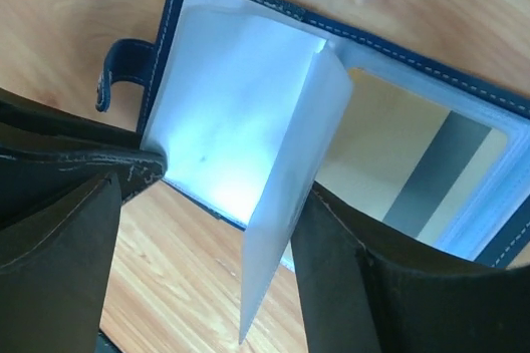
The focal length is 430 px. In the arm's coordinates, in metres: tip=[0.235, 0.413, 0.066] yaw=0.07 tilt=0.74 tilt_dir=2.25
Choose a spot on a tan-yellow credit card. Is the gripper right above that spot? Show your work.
Tan-yellow credit card: at (393, 154)
Spot straight below the gripper: (233, 146)
Error right in the picture ≈ 0.062 m
Error up in the picture ≈ 0.003 m
Picture right, in the arm's axes = (cos(yaw), sin(yaw)) = (cos(0.07), sin(0.07)) = (0.998, 0.070)
Picture up, in the arm's axes = (-sin(yaw), cos(yaw)) = (-0.070, 0.998)
Move = error right × picture right + error up × picture up = 0.062 × (0.998, 0.070) + 0.003 × (-0.070, 0.998) = (0.062, 0.007) m
New position = tip + move = (0.235, 0.413) + (0.062, 0.007) = (0.297, 0.420) m
Distance to move = √(0.062² + 0.007²) = 0.062 m
Lined up (within 0.02 m)? 0.062 ≥ 0.02, so no
